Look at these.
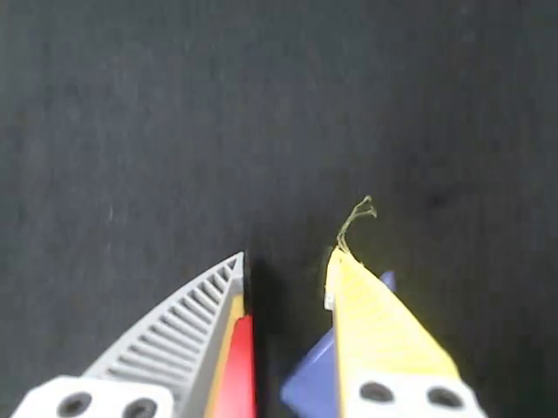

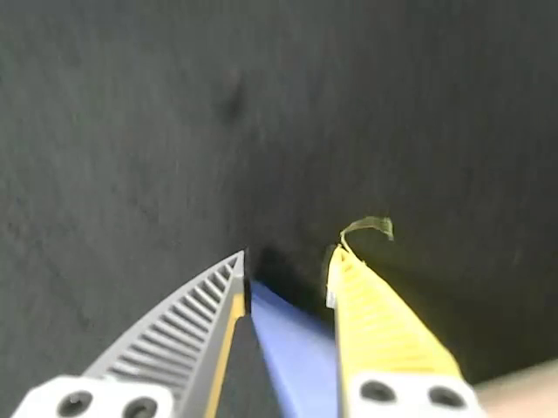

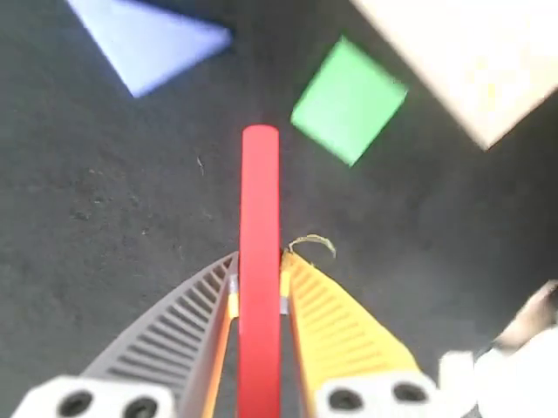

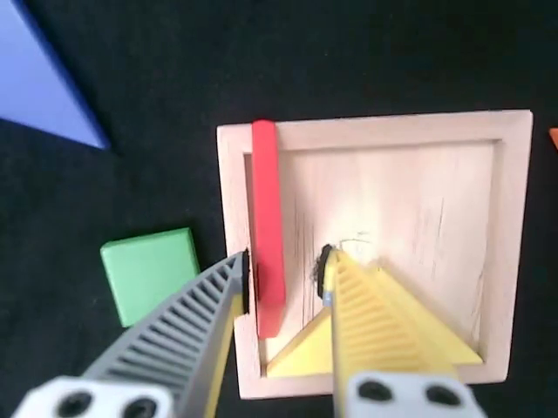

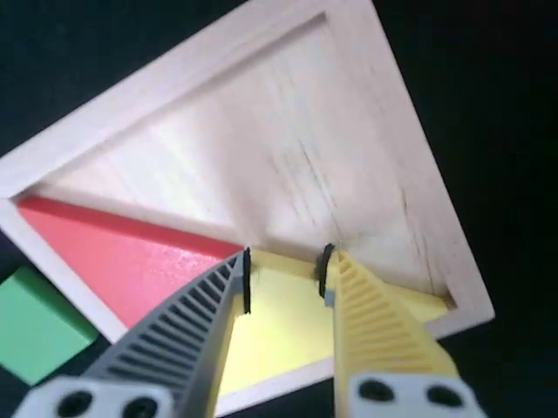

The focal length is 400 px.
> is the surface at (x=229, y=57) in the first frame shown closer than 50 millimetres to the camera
no
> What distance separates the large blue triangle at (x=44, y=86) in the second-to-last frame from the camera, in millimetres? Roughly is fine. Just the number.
140
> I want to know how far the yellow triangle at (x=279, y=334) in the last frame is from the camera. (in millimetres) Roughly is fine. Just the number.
140
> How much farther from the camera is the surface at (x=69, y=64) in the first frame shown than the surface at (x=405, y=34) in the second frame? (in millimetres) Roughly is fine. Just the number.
22
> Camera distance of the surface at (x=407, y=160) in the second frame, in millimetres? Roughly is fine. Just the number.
116
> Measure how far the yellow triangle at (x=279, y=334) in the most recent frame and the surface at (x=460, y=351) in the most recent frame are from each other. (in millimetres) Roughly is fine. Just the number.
67
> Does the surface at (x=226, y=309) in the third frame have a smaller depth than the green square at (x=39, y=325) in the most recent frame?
yes
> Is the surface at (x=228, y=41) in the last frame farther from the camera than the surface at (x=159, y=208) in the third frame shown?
no
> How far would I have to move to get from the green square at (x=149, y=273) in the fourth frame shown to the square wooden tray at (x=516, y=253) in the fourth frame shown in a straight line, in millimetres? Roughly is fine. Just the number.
149
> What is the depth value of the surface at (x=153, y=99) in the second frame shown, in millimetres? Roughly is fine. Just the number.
121
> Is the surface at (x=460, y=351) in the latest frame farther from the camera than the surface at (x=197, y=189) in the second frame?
yes
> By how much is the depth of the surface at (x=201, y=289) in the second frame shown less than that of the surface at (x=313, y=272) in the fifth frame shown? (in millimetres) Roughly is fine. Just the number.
21
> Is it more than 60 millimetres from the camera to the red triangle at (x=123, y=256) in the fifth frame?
yes
